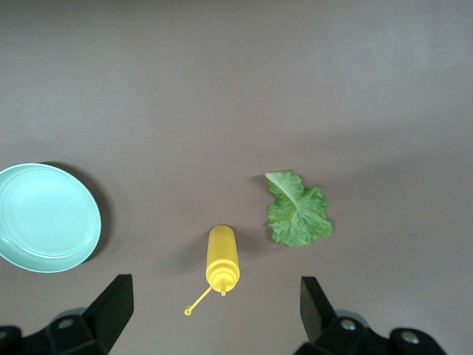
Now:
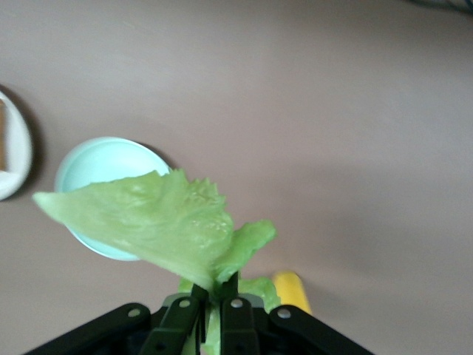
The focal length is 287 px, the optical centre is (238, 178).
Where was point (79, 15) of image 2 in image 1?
out of view
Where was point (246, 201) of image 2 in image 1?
[153, 178]
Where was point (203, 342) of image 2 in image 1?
moved
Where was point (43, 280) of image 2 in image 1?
[11, 318]
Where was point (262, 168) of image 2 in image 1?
[153, 145]
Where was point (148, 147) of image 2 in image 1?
[49, 164]
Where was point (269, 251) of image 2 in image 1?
[192, 215]
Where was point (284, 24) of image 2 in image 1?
[115, 13]
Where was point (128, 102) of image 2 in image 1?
[14, 132]
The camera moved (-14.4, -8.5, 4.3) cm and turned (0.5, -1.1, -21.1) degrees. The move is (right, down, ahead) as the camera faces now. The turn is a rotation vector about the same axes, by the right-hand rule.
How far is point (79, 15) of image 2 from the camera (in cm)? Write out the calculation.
In image 1: out of view, so can't triangulate
Depth ≈ 41.5 cm
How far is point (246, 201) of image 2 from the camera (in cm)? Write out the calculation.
In image 1: (153, 178)
Lens distortion: small
Corrected for the turn = (153, 178) rotated by (-0.5, 1.1, 21.1) degrees = (164, 151)
Parallax in x = 164 − 246 = -82 px
Pixels from centre = 164 − 238 = -74 px
Depth = (focal length × move right − pixels from centre × move ahead) / parallax = (287 × (-14.4) − (-74) × 4.3) / (-82) = (-4132.8 − (-318.2)) / (-82) = -3814.6 / (-82) = 46.5 cm
